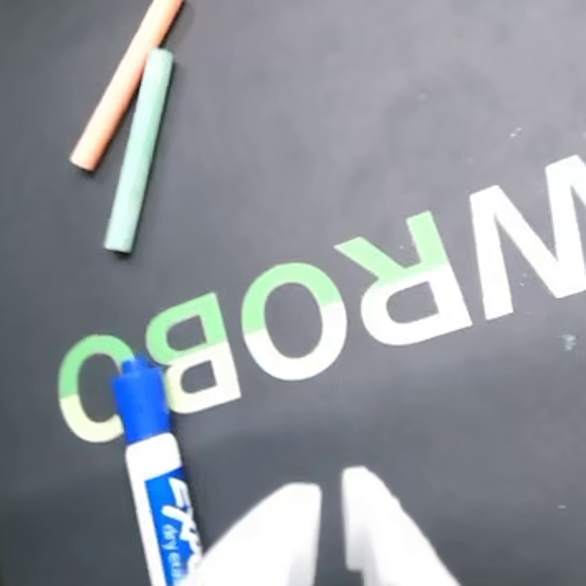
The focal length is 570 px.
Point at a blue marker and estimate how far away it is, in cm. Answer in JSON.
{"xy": [168, 528], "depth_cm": 18.5}
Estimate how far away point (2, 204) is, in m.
0.253
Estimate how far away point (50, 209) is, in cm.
24.3
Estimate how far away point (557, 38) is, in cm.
18.1
